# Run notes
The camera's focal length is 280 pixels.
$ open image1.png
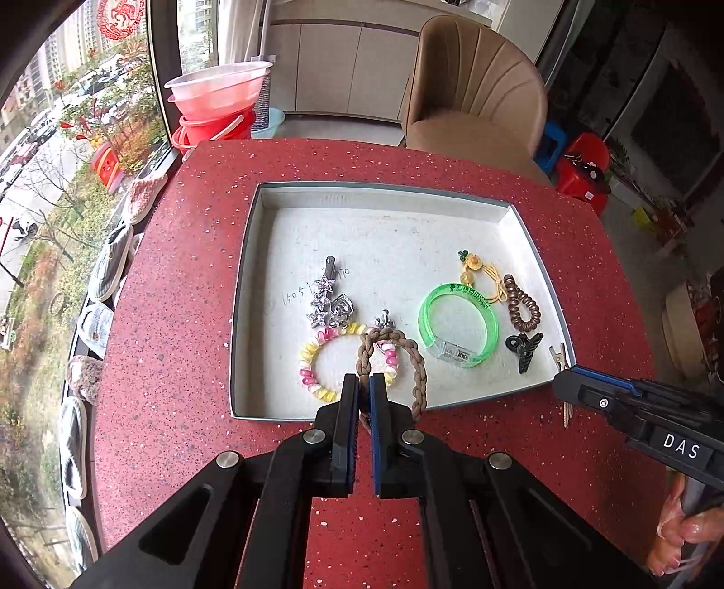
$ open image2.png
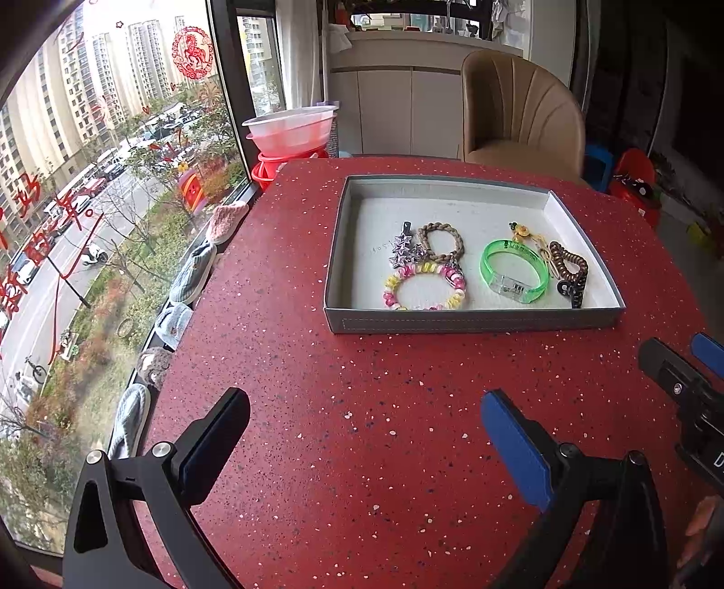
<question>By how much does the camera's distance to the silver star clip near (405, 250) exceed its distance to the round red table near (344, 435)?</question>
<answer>8.9 centimeters.</answer>
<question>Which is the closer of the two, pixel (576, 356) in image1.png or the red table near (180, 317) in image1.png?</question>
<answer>The red table near (180, 317) in image1.png.</answer>
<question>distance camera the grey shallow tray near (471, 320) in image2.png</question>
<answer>20.8 centimeters.</answer>
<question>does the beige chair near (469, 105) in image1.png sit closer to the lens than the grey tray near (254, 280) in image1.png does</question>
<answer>Nope.</answer>
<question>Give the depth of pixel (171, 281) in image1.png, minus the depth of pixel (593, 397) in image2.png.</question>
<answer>4.0 centimeters.</answer>
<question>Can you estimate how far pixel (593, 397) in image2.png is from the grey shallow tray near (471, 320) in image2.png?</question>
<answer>14.2 centimeters.</answer>
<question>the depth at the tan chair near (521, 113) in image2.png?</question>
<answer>77.2 centimeters.</answer>
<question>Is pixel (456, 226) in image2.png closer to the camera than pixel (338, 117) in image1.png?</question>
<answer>Yep.</answer>
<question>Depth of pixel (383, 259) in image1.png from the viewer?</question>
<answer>26.0 centimeters.</answer>
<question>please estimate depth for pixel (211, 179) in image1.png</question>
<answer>28.3 centimeters.</answer>
